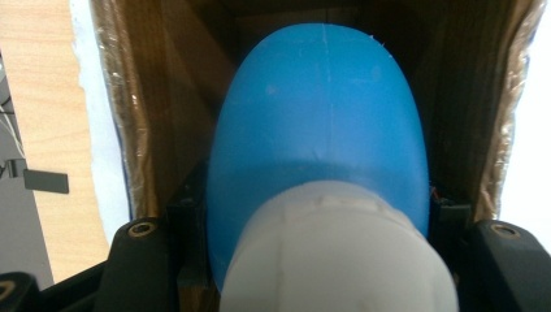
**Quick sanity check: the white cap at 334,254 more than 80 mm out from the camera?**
No

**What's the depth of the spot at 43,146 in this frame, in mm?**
The spot at 43,146 sits about 244 mm away.

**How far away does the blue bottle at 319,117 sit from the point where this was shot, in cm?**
About 7.1 cm.

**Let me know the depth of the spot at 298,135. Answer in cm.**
Estimated at 7.1 cm.

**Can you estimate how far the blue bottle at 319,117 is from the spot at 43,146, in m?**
roughly 0.274 m

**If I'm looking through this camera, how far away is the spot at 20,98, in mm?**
Estimated at 231 mm.

